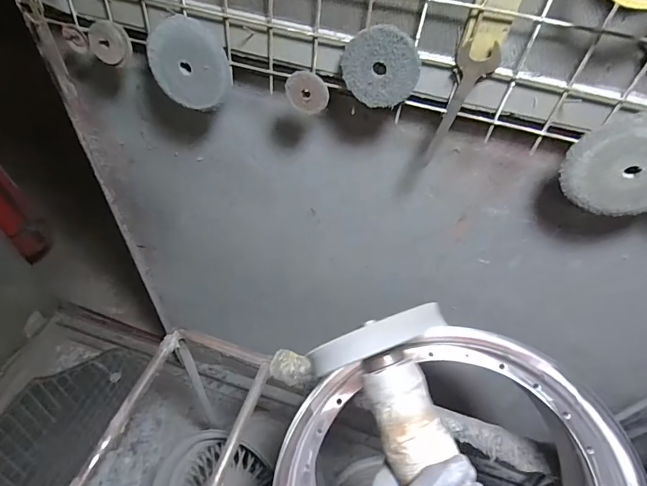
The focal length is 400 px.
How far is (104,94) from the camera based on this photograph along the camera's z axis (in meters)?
0.635

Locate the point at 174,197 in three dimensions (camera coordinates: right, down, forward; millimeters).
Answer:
(-294, -91, 792)

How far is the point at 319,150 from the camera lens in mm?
625

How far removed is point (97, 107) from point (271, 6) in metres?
0.378

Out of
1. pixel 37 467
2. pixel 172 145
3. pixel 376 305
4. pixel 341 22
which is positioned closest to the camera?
pixel 341 22

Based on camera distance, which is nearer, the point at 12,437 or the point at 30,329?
the point at 12,437

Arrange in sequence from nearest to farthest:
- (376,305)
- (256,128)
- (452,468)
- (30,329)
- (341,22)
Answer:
(452,468), (341,22), (256,128), (376,305), (30,329)

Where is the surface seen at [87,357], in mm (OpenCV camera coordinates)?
(-790, 382, 1344)

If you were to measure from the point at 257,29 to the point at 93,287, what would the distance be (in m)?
1.434

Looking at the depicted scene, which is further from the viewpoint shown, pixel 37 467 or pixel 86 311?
pixel 86 311

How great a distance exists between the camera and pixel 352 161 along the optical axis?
62.5cm

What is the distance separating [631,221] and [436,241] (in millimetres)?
267

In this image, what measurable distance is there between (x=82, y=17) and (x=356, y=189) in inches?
17.54

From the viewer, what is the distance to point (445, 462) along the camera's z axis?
0.367 m

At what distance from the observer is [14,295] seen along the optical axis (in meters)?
1.247

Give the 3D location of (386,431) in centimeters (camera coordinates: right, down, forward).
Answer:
(6.1, 18.4, 39.2)

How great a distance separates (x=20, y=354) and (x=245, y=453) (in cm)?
89.3

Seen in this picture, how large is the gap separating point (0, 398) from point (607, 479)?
152.2 cm

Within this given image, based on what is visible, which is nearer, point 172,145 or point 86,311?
point 172,145

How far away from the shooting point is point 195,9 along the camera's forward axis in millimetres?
469

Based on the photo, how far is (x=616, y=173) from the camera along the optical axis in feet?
1.486

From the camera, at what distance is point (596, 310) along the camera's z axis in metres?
0.698

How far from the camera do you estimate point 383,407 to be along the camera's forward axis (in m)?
0.394
